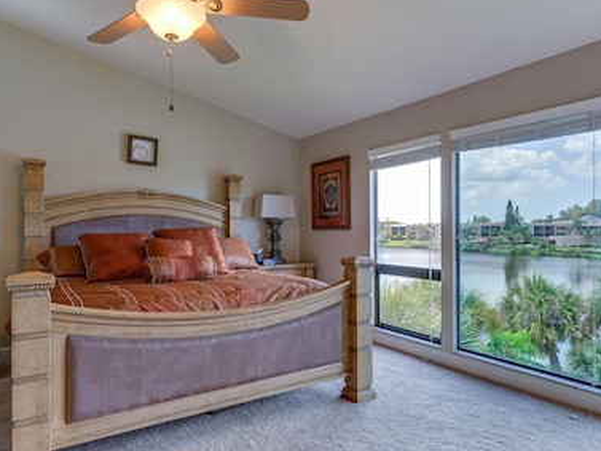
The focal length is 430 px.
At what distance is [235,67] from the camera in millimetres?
3976

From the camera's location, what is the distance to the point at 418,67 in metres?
3.43

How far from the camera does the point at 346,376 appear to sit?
2.98 metres

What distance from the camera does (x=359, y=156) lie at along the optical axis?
15.2 ft

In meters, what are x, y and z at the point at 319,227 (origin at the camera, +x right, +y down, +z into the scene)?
(0.23, 0.03, 5.17)

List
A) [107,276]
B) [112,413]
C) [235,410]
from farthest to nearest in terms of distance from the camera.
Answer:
[107,276] → [235,410] → [112,413]

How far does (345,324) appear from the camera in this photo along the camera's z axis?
9.89ft

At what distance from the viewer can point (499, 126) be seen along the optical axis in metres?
3.29

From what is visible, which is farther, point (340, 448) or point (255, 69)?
point (255, 69)

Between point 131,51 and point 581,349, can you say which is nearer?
point 581,349

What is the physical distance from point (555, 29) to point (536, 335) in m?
2.07

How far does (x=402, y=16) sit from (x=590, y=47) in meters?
1.21

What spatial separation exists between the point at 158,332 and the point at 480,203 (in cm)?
266

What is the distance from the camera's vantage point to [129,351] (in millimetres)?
2163

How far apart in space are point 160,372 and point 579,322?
8.93 feet

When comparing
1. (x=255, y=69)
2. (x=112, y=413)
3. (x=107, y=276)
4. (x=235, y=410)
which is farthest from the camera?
(x=255, y=69)

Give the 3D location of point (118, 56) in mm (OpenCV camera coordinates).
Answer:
(-1707, -1574, 4186)

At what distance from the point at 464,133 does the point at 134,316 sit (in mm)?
2811

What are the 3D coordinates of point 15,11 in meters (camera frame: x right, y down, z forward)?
(-2.37, -1.76, 3.72)

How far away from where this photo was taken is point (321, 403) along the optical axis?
287 cm

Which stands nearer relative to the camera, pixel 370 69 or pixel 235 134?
pixel 370 69

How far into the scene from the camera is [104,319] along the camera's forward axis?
209cm

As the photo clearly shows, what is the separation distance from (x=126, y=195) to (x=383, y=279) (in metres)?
2.73
